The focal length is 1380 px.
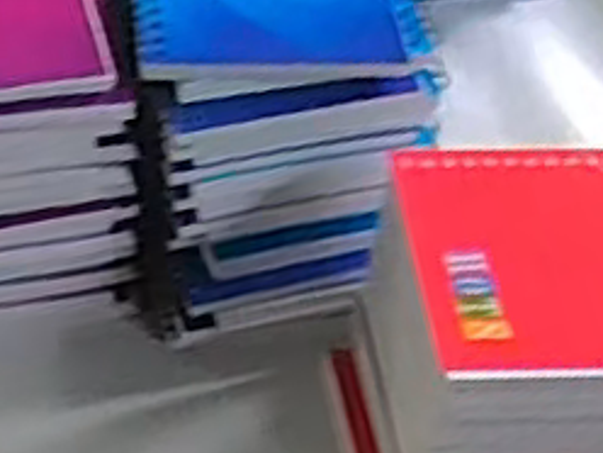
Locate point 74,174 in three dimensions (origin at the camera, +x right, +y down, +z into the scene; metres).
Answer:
(-0.071, -0.016, 0.431)

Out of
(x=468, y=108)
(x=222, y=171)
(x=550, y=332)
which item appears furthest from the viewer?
(x=468, y=108)

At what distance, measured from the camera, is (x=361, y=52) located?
0.422 m

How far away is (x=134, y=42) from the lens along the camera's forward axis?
0.412 m

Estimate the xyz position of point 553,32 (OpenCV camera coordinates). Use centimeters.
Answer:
(10.8, -8.4, 61.1)

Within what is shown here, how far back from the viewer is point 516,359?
0.380 m

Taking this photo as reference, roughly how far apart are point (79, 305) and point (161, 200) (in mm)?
59

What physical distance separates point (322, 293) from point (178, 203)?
0.193 ft

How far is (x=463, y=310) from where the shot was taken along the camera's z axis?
0.386 meters

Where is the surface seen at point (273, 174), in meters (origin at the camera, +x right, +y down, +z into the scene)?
(-0.009, -0.017, 0.444)

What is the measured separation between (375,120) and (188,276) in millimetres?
81

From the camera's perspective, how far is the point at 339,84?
1.401 ft

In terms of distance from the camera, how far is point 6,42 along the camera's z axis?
40.1cm

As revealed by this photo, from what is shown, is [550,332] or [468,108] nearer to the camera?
[550,332]

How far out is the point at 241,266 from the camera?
0.459 metres

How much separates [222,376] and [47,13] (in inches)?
5.38

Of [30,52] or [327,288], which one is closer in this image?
[30,52]

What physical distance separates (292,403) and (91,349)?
0.071 meters

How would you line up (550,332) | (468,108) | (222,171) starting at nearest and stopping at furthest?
1. (550,332)
2. (222,171)
3. (468,108)

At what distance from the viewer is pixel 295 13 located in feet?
1.407

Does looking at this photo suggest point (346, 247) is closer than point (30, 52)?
No

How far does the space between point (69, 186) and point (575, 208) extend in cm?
15.4

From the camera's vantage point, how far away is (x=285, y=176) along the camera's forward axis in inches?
17.64
